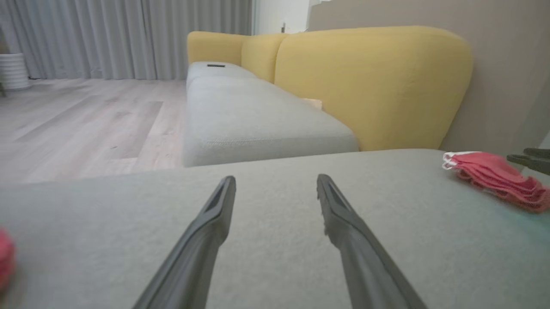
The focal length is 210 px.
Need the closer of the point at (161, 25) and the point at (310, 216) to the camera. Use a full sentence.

Comparing the point at (161, 25) with the point at (310, 216), the nearer to the camera is the point at (310, 216).

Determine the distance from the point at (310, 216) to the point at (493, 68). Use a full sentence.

The segment joining the point at (310, 216) and the point at (493, 68) has a length of 0.84 m.

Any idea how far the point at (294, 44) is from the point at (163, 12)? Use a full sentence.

The Euclidean distance from the point at (294, 44) to the point at (163, 12) measures 2.74 m.

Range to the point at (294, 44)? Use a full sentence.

Relative to the camera, the point at (294, 44) sits at a depth of 1.25 m.

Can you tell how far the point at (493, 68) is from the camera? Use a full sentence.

The z-distance from the camera to the point at (493, 68) is 0.63 m.

